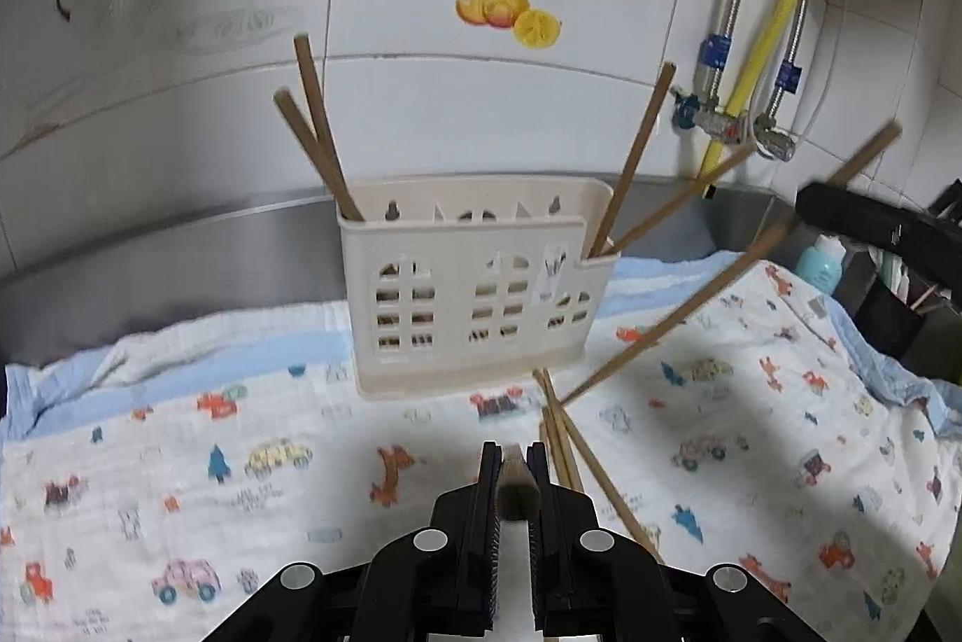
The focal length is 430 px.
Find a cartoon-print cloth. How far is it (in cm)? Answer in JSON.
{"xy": [230, 489], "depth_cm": 22.7}
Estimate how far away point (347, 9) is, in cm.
22.7
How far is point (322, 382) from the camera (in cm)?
30.9
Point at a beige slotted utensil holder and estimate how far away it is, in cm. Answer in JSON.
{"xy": [472, 299], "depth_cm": 27.4}
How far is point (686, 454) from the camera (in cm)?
31.3
